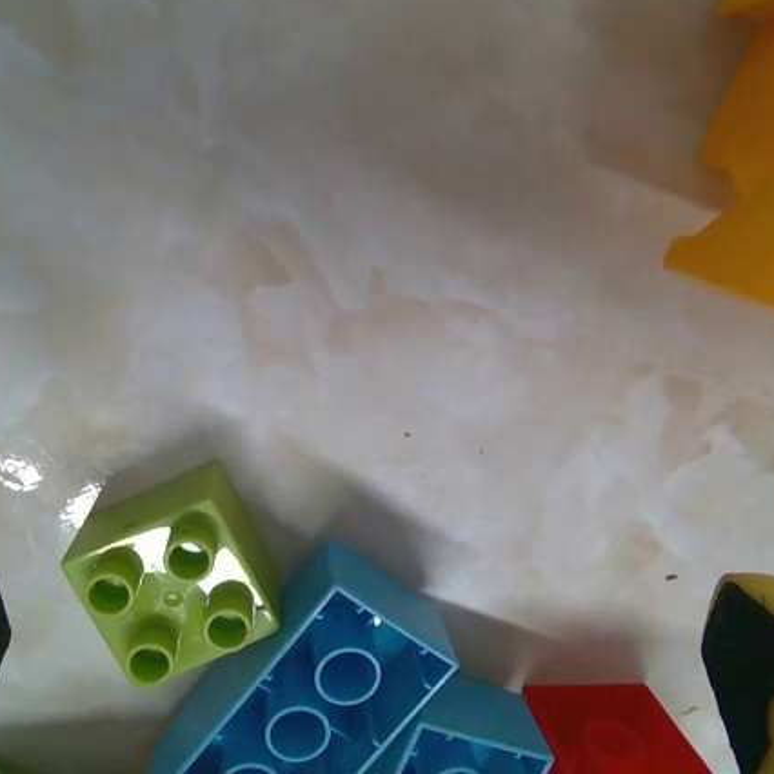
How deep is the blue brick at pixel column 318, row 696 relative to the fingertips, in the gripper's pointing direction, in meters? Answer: 0.027m
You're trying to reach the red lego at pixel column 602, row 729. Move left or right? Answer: right
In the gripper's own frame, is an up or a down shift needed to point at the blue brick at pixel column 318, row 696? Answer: down
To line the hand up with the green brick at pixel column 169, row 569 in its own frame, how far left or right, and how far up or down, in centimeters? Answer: 3.3cm left, 2.1cm down
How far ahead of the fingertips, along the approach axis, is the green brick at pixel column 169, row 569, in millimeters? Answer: 28mm
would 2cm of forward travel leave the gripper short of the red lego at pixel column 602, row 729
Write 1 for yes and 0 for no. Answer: 1
